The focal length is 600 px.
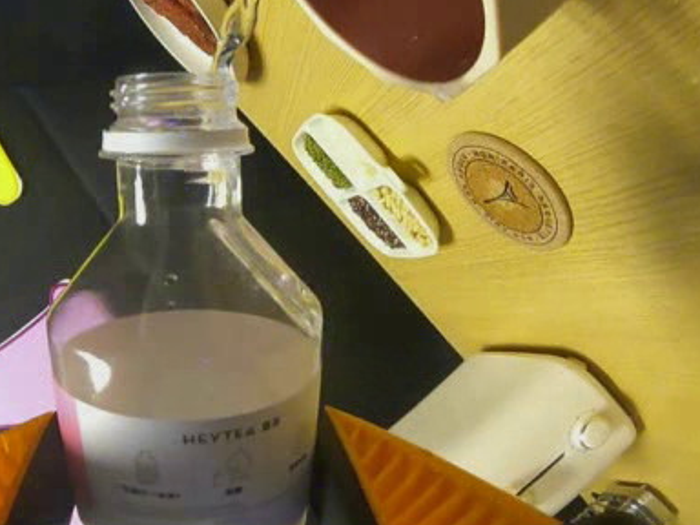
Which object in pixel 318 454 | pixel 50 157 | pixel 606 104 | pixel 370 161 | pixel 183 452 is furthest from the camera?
pixel 50 157

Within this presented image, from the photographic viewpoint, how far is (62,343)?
0.11 metres

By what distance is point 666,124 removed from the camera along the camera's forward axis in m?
0.20

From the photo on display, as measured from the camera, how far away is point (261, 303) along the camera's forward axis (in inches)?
4.67

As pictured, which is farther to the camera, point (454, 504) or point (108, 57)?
point (108, 57)

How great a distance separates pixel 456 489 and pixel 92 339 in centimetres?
8.2

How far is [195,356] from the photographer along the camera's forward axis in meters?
0.11

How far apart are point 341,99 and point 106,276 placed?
1.220ft

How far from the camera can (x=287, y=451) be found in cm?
12.1

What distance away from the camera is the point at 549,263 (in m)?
0.37

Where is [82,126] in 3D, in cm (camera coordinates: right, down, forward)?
(-37.6, -21.8, 76.7)

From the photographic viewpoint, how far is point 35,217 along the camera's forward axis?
2.438 ft

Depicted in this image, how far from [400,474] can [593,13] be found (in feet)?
0.60

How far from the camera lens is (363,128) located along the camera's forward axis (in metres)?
0.46

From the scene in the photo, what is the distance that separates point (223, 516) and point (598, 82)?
0.690 ft

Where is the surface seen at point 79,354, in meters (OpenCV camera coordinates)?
(-0.052, 0.022, 0.108)

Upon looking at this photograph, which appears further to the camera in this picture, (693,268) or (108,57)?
(108,57)
